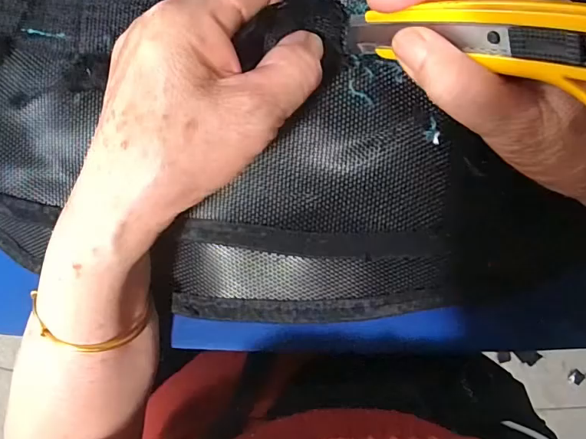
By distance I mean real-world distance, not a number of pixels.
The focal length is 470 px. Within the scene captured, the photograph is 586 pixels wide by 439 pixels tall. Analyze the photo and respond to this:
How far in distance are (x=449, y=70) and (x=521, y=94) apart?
30 millimetres

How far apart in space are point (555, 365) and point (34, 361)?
1193 mm

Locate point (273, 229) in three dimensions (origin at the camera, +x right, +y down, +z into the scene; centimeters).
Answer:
(-1.0, 0.5, 24.2)

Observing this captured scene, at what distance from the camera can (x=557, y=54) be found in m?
0.134

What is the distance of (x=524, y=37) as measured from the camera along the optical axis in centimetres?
14.0

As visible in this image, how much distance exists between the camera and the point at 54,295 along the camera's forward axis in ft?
0.640

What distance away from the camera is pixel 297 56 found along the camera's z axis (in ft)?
0.614

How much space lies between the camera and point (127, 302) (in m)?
0.223

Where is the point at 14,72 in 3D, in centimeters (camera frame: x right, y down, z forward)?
(-14.9, -8.6, 21.5)

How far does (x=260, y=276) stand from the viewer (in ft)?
0.829

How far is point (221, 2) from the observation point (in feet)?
0.558

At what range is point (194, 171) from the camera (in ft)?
0.566

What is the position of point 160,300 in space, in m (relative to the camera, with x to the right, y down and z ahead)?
(-0.078, 0.047, 0.265)

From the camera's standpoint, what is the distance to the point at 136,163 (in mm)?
166
